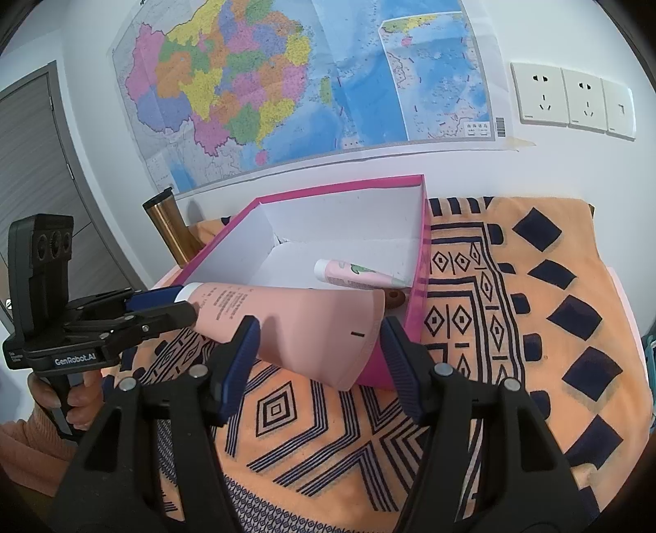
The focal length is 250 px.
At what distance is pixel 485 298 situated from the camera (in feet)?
0.820

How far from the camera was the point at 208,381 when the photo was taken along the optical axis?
7.1cm

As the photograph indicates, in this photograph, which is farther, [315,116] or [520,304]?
[315,116]

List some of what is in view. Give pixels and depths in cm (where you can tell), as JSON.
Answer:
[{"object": "cloth", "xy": [533, 328]}, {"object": "gold bottle", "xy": [172, 230], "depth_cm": 53.4}, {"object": "box", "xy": [422, 263]}]

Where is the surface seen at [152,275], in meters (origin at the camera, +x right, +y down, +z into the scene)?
(-0.998, 0.107, 1.287)

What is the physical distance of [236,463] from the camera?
17.8cm

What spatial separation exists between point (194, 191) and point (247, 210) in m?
0.305

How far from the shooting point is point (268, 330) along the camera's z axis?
133mm

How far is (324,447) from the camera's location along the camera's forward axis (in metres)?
0.179

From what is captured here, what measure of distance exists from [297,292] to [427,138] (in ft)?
1.000

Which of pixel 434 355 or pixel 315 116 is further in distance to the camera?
pixel 315 116

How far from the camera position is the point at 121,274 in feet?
3.820

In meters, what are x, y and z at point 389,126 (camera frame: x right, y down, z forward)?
(0.104, -0.193, 0.324)

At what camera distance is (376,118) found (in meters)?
0.325

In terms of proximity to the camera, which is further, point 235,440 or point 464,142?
point 464,142

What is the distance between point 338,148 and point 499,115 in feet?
0.852

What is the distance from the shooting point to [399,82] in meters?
0.275

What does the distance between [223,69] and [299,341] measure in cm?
49.8
